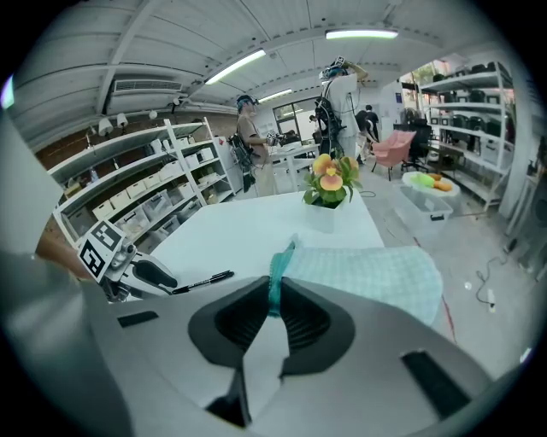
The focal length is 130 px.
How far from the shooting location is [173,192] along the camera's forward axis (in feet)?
5.73

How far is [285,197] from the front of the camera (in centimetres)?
46.7

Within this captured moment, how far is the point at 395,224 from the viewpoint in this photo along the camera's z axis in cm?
109.7

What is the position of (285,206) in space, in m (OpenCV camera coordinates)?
(0.035, -0.031, 0.408)

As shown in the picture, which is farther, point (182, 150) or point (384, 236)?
point (182, 150)

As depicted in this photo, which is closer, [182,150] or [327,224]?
[327,224]

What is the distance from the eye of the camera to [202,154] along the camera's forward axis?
2.32 meters

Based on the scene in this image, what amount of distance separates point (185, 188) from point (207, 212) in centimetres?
189.5

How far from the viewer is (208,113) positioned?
3035 millimetres

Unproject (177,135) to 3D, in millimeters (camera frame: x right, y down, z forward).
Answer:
(-2093, -1746, 2103)

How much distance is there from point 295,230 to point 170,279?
29.5 centimetres

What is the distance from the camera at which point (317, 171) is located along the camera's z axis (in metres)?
0.20

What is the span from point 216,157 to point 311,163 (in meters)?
2.21

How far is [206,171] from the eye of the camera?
2.68m

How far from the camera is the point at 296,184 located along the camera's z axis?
1.76 m

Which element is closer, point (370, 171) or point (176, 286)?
point (176, 286)

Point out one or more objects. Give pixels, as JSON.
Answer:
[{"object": "pouch", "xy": [367, 274]}]

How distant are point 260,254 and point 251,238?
0.219 ft
